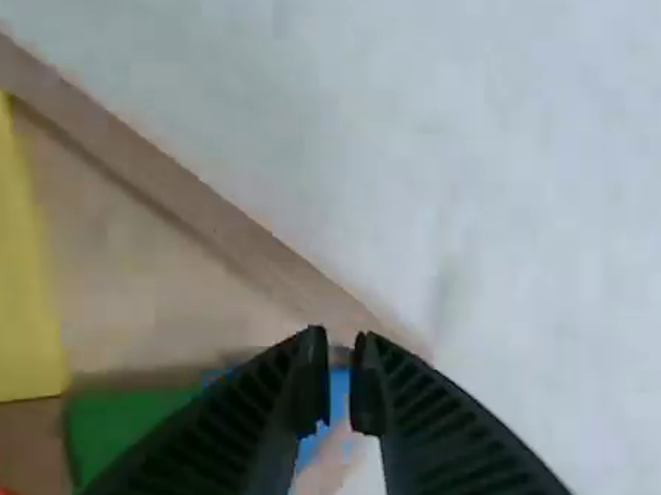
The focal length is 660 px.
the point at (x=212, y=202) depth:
6 inches.
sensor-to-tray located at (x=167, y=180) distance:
6 inches.
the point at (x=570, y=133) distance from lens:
6 inches.
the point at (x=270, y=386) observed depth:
4 inches.
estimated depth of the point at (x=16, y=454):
6 inches.
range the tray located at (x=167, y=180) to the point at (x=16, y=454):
3 inches.
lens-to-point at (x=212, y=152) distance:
6 inches.
